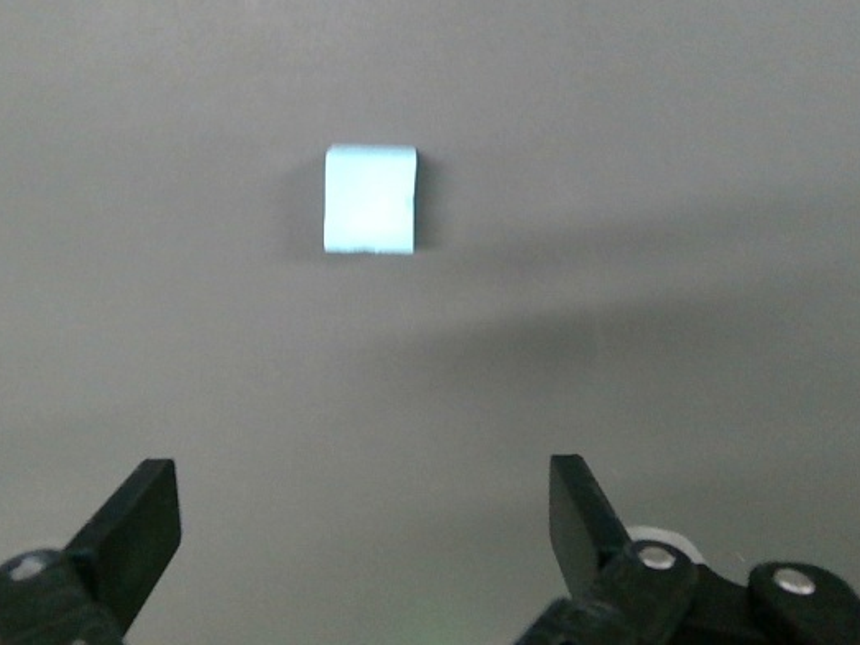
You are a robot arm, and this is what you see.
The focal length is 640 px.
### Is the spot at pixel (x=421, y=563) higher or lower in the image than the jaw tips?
lower

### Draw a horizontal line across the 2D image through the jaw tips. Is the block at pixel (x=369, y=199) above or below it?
above

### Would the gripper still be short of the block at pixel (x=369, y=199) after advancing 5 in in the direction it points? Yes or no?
yes

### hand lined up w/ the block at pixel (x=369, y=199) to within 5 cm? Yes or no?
no

